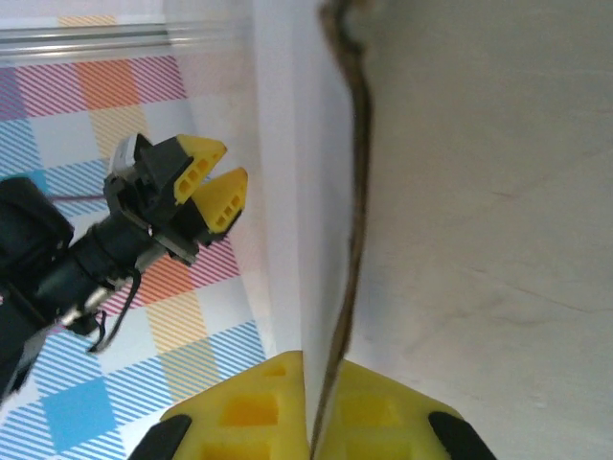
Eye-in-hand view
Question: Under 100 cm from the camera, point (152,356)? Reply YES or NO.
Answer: YES

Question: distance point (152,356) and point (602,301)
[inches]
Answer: 25 in or so.

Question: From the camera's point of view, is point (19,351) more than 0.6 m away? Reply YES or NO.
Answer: NO

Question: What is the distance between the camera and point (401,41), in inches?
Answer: It's 7 in away.

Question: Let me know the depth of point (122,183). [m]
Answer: Roughly 0.30 m.

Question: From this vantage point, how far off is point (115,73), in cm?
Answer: Depth: 67 cm.

